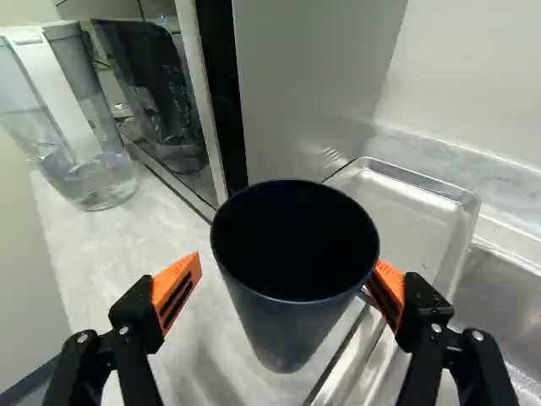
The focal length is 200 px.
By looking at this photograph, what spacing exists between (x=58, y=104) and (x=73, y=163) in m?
0.111

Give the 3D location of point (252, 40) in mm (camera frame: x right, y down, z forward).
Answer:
(-19, -128, 149)

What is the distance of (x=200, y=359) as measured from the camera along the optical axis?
216 millimetres

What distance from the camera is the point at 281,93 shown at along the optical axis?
0.193 meters

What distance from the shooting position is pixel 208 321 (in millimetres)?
244

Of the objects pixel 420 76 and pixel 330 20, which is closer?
pixel 330 20

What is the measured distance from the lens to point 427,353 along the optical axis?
0.302 feet

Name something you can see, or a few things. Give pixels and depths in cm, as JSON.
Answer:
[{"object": "metal tray", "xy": [414, 211], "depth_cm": 37.4}, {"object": "black cup", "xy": [292, 326], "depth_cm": 9.4}]

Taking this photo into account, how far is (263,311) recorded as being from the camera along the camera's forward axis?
0.289 ft

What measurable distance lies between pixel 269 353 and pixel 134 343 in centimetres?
8.6

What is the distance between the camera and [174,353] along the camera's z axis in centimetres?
22.0

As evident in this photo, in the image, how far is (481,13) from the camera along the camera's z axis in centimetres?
29.1

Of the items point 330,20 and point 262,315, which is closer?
point 262,315

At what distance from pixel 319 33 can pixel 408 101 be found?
0.328 meters

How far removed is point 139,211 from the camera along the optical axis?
1.239 ft

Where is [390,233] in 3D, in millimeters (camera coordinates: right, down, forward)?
(183, 37, 330)

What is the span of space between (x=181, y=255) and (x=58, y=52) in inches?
11.40

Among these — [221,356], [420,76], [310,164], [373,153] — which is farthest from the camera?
[373,153]
